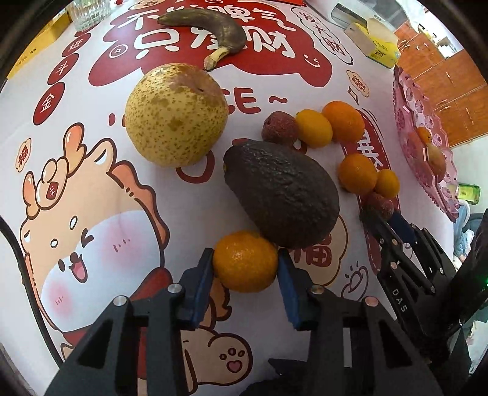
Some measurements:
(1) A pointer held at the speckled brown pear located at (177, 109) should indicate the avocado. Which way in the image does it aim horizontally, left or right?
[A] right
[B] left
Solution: A
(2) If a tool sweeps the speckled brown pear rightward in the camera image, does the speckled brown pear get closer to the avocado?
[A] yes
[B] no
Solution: A
